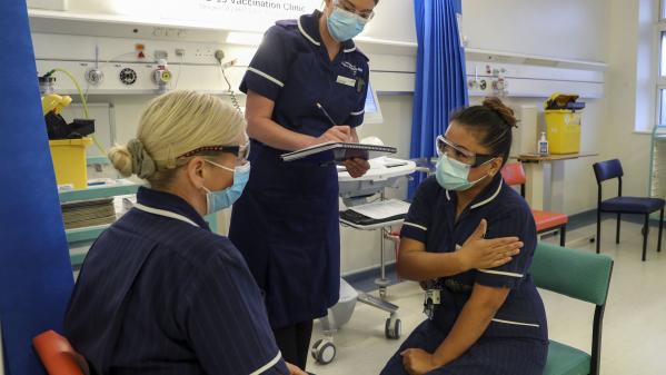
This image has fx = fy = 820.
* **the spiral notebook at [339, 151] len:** 28.8 centimeters.
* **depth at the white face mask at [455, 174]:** 198.1 centimeters.
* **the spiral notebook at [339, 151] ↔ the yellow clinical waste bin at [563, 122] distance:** 263.2 centimeters.
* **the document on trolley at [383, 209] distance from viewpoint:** 291.3 centimeters.
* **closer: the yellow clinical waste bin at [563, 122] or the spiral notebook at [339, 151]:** The spiral notebook.
